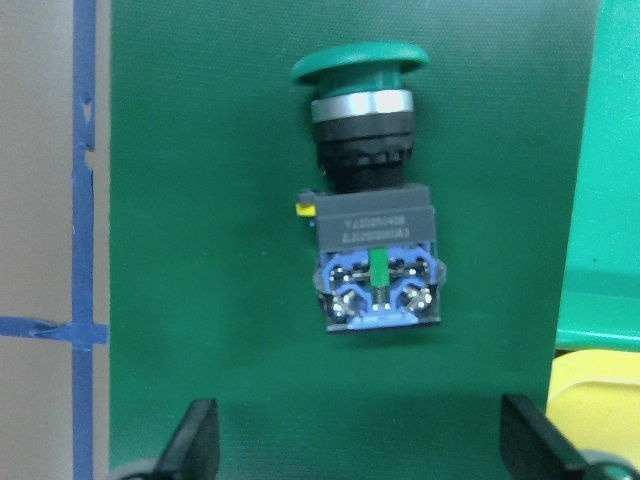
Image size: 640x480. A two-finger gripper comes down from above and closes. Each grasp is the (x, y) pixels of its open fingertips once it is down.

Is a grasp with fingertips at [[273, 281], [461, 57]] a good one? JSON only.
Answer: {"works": true}

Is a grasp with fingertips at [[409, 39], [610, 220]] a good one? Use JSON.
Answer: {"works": false, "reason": "finger_hits_object"}

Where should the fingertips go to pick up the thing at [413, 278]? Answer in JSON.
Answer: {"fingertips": [[258, 196], [456, 187]]}

